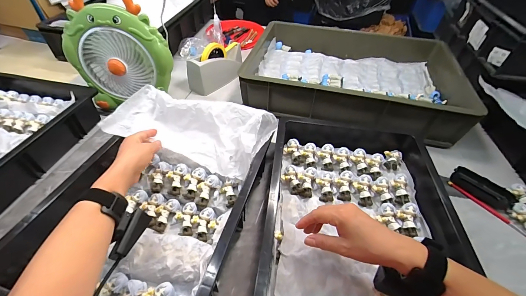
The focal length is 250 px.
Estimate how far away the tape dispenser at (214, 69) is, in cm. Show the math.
Opposite edges: (186, 63), (242, 63)
Physical size ~ 18.1 cm
Size in pixels = 242 - 186 = 56 px
Depth = focal length * physical size / size in pixels = 250 * 18.1 / 56 = 80.8 cm
